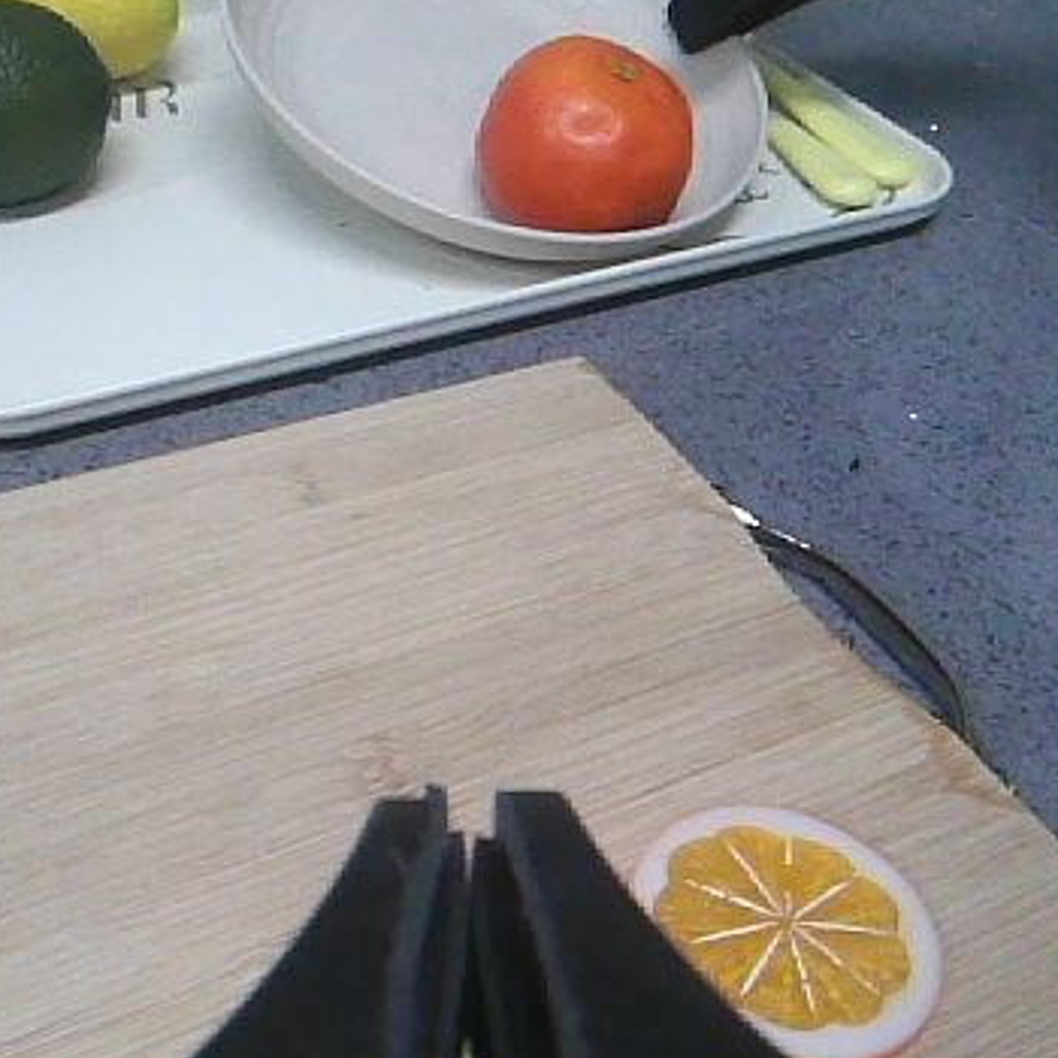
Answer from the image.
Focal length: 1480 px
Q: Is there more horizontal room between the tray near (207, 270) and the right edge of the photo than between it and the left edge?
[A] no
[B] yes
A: B
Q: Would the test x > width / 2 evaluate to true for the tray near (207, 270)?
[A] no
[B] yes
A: A
